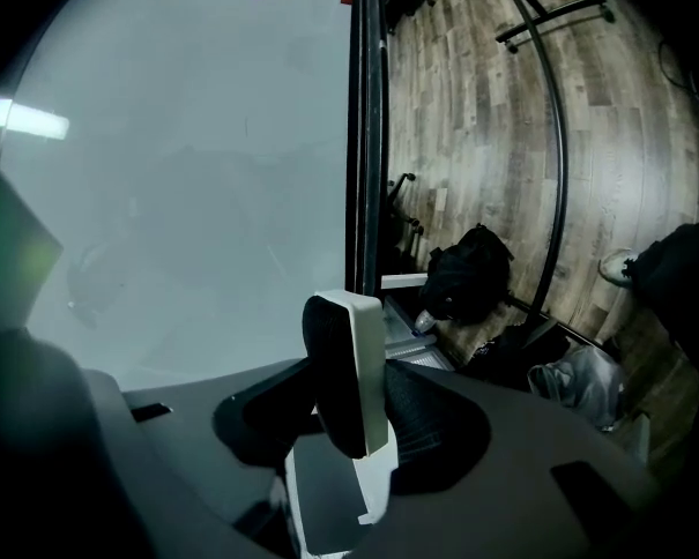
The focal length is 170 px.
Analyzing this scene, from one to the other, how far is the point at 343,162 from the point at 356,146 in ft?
0.055

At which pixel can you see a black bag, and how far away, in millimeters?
(471, 277), 802 millimeters

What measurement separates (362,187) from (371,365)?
11.9 cm

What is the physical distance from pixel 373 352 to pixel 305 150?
13.5 cm

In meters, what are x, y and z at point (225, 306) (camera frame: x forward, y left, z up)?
(0.121, 0.098, -0.022)

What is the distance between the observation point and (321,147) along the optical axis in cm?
10.4

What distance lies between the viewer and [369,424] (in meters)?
0.084

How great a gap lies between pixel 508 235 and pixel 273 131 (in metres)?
1.092

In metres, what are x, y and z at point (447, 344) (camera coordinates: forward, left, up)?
(1.273, -0.803, -0.535)

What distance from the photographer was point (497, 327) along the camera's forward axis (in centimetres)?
85.6

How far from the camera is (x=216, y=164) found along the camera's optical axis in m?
0.087

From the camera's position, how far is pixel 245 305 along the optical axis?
0.411 ft

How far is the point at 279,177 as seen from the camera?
10.4cm

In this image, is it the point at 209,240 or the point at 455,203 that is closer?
the point at 209,240

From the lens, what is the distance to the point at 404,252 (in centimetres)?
172.1

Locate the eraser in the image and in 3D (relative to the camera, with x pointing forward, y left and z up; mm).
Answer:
(348, 374), at (85, 1, -50)

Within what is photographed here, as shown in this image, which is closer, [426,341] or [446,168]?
[446,168]

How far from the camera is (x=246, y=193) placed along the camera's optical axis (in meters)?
0.101

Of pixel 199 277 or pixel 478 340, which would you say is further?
pixel 478 340
